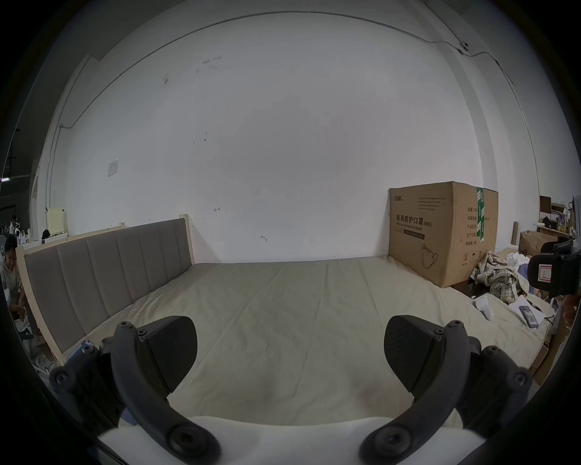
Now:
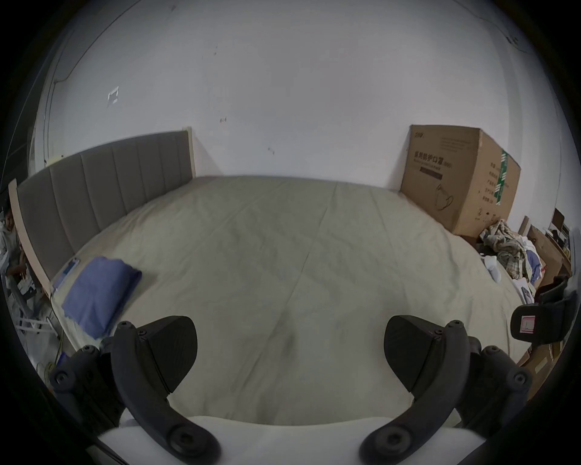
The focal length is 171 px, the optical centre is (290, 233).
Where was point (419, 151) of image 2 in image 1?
[400, 214]
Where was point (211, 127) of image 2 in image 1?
[207, 216]
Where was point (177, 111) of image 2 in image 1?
[173, 197]
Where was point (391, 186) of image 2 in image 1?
[379, 253]
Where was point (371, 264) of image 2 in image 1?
[363, 349]
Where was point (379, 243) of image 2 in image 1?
[369, 326]
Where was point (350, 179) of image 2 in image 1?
[340, 255]
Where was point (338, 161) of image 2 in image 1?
[326, 240]
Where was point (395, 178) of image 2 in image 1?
[382, 244]
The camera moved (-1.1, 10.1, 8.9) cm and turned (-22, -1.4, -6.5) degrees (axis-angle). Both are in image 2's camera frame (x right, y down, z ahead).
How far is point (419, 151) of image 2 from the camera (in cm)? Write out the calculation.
Same point in image 1: (400, 214)
Lens distortion: too large to triangulate
Depth ~ 78.2 cm
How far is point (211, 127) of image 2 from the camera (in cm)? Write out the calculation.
Same point in image 1: (207, 216)
Lens distortion: too large to triangulate
Depth ~ 94.9 cm
